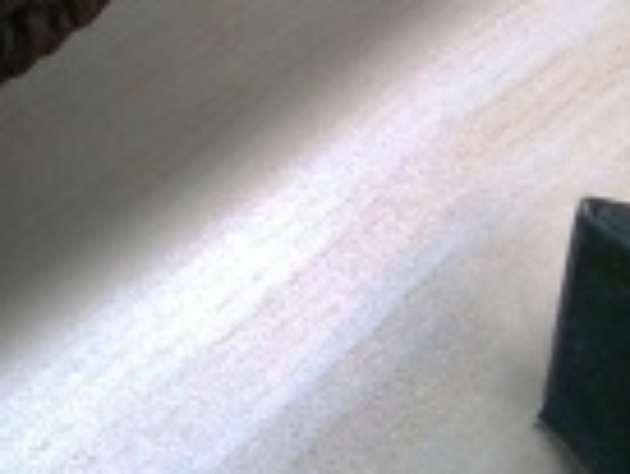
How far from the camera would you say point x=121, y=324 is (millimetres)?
105 millimetres
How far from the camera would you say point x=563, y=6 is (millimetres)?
136 millimetres
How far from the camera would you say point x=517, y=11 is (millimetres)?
135 millimetres
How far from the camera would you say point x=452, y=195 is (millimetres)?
120 millimetres
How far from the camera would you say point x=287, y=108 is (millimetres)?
121 millimetres
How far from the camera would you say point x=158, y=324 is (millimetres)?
106 millimetres
